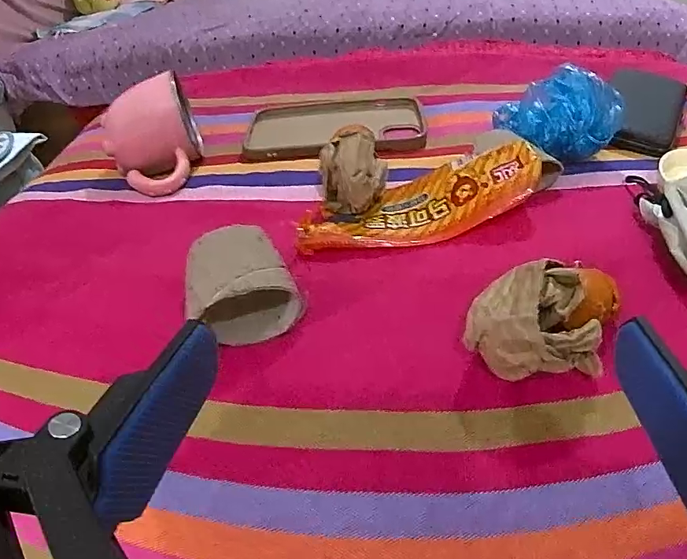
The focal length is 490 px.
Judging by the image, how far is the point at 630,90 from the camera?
362 millimetres

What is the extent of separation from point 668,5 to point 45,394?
1.371 meters

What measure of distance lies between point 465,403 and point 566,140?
0.208 metres

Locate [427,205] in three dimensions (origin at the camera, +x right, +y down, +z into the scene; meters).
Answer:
(0.051, -0.044, 0.290)

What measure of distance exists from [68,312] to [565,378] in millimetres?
262

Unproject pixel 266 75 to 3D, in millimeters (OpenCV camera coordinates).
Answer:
(-88, -216, 489)

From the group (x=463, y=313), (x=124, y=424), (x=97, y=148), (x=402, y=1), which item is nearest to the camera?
(x=124, y=424)

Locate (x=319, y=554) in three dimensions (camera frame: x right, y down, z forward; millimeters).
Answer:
(-11, 98, 152)

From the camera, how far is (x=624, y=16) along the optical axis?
85.0 cm

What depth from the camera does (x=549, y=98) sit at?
294 millimetres

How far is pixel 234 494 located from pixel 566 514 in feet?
0.396

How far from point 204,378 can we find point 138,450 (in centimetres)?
3.1

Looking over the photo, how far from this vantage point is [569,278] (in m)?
0.176

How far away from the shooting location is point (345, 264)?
0.872 feet

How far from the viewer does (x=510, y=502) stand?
15.4cm

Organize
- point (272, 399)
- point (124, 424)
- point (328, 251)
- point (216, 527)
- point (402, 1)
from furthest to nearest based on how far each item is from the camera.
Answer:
point (402, 1) > point (328, 251) > point (272, 399) > point (216, 527) > point (124, 424)

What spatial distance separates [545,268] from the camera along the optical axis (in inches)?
7.13

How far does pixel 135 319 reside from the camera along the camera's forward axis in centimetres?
24.8

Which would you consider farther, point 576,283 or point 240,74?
point 240,74

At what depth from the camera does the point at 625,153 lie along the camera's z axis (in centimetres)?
31.8

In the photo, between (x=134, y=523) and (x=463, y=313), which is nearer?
(x=134, y=523)

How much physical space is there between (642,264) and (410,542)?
18.6 centimetres

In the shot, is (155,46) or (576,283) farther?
(155,46)
